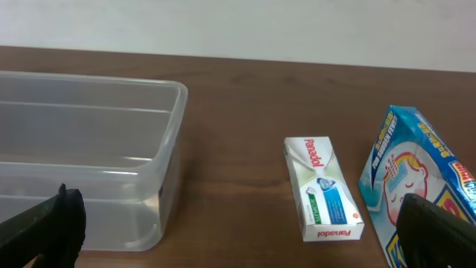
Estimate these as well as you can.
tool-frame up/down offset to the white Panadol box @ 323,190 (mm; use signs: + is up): -127
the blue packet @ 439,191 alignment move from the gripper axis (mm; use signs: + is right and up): 139, -78
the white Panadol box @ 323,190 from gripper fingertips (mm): 220
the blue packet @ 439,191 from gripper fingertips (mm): 191
